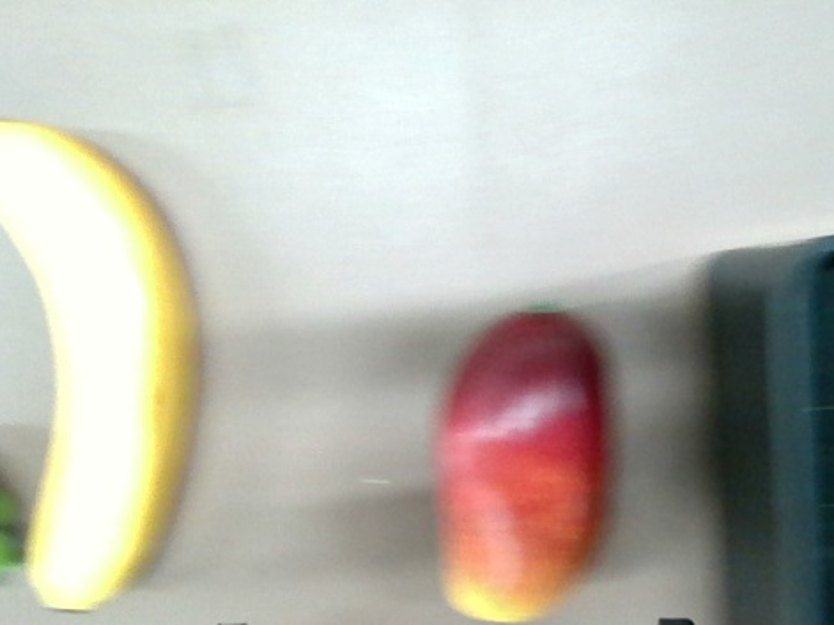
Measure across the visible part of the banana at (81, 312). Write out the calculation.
Actual span ≈ 17.1 cm
Edges: (37, 125), (142, 569)
Apparent span = √((142 − 37)² + (569 − 125)²) = 456 px
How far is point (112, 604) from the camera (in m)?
0.295
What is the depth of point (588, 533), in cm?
24.6
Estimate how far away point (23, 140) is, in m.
0.234
